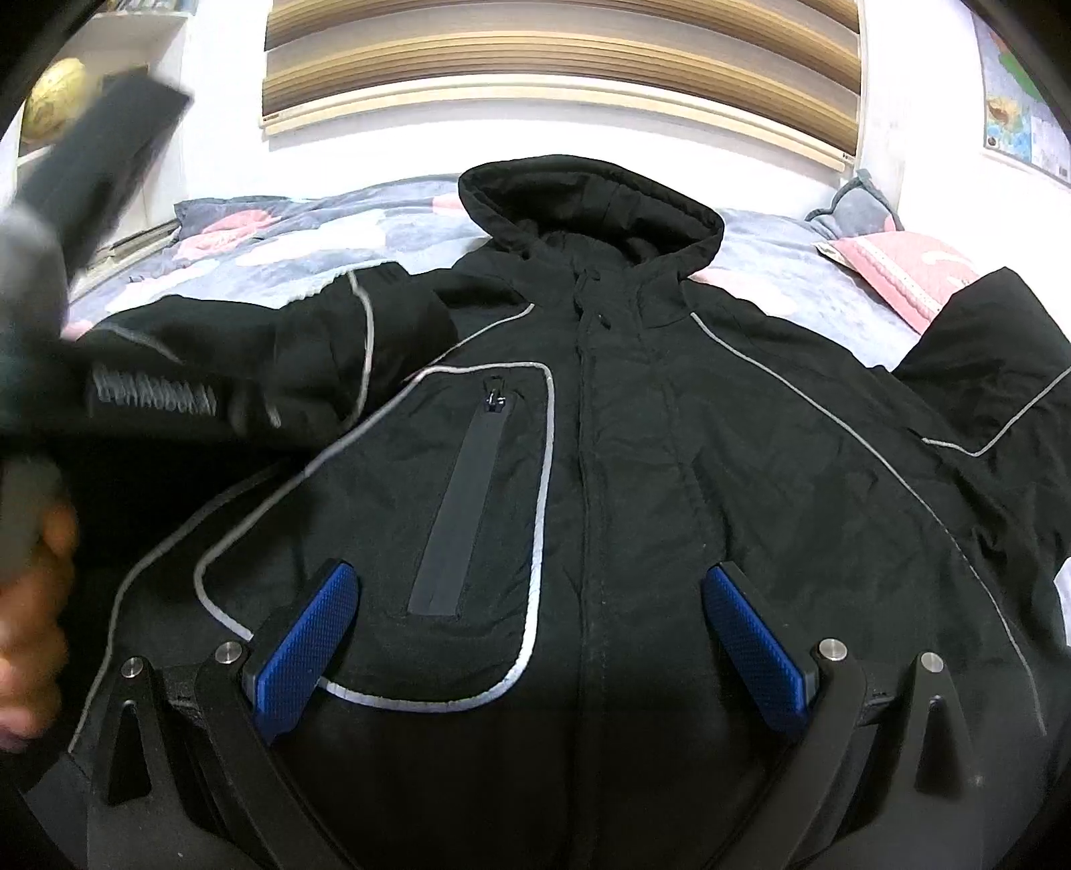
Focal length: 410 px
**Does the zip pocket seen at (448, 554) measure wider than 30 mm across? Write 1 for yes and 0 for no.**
0

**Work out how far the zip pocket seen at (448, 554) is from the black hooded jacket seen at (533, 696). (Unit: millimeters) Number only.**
51

